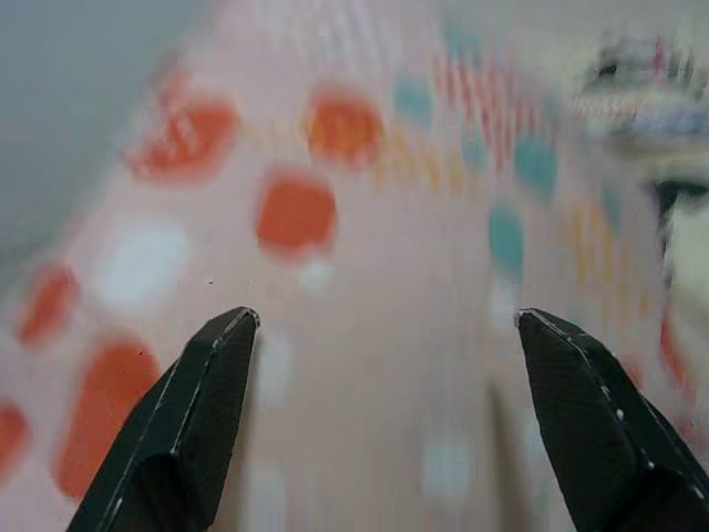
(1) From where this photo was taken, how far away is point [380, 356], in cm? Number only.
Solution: 13.6
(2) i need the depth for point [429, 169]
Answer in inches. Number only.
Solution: 6.7
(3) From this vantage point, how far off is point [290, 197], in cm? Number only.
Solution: 14.7
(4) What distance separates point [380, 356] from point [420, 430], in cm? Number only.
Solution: 2.4
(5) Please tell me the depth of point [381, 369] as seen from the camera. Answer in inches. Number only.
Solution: 5.3
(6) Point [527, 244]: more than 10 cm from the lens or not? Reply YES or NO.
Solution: YES
